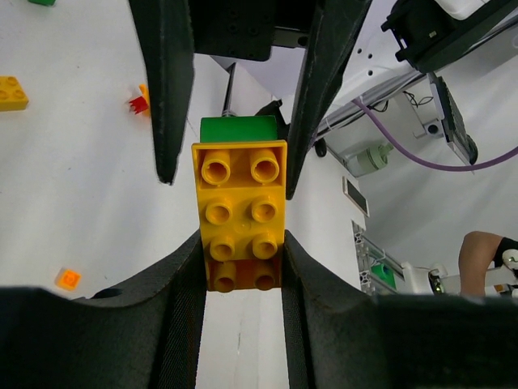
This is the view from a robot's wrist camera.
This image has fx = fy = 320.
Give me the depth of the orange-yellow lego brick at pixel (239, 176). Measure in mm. 111
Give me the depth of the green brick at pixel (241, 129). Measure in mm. 126
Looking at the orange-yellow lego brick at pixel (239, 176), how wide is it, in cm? 3.1
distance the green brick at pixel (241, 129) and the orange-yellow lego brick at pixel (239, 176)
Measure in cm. 2.4
